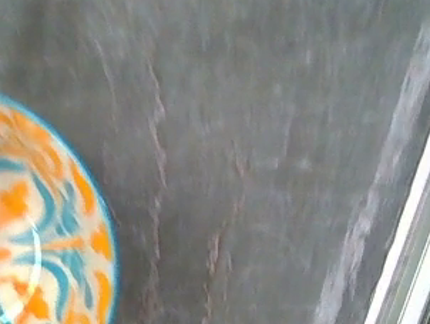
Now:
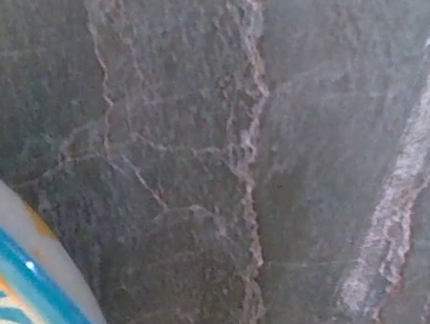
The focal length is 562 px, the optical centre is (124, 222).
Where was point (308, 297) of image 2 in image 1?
[177, 274]
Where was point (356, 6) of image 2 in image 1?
[198, 158]
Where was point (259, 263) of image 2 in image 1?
[158, 256]
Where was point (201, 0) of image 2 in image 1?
[145, 149]
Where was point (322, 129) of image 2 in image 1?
[185, 201]
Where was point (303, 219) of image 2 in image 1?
[177, 237]
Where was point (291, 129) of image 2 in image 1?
[173, 199]
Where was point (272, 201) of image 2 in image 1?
[165, 229]
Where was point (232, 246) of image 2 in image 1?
[147, 247]
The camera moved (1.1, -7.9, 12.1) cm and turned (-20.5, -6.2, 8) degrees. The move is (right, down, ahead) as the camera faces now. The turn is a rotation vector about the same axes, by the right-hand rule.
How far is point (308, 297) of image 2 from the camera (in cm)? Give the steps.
Same point in image 1: (177, 274)
Lens distortion: small
Without the rotation = (177, 274) rotated by (20.5, 6.2, -8) degrees = (235, 56)
Disparity in y = 56 − 297 = -241 px
Pixels from centre = 56 − 222 = -166 px
Depth = (focal length × move down − pixels from centre × move ahead) ÷ disparity = (562 × (-7.9) − (-166) × 12.1) ÷ (-241) = (-4439.8 − (-2008.6)) ÷ (-241) = -2431.2 ÷ (-241) = 10.1 cm
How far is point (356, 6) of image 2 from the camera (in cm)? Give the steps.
Same point in image 1: (198, 158)
Lens distortion: small
Without the rotation = (198, 158) rotated by (20.5, 6.2, -8) degrees = (248, -84)
Disparity in x = 248 − 356 = -108 px
Pixels from centre = 248 − 124 = 124 px
Depth = (focal length × move right − pixels from centre × move ahead) ÷ disparity = (562 × 1.1 − 124 × 12.1) ÷ (-108) = (618.2 − 1500.4) ÷ (-108) = -882.2 ÷ (-108) = 8.2 cm
